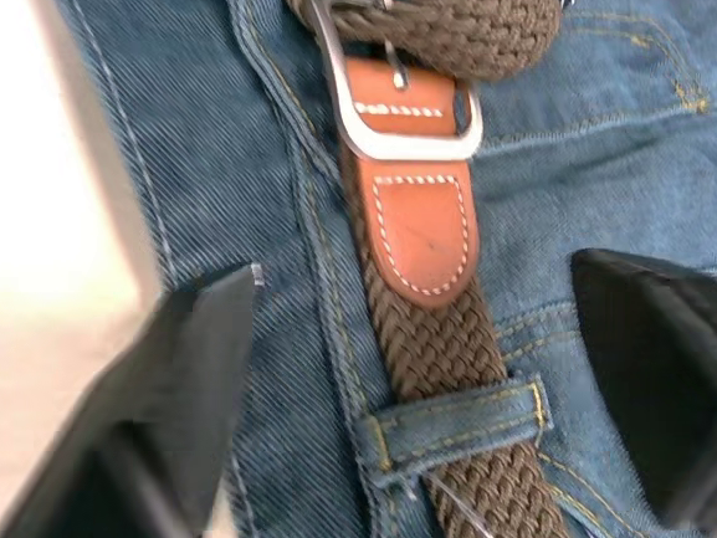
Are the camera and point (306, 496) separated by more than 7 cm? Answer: Yes
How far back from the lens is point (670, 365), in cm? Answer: Point (670, 365) sits about 6.6 cm away.
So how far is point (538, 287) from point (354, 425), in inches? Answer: I'd say 2.4 in.
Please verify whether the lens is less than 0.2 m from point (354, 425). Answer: Yes
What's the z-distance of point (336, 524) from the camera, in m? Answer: Roughly 0.098 m from the viewpoint.
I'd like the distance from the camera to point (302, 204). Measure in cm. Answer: Close to 11.4 cm.
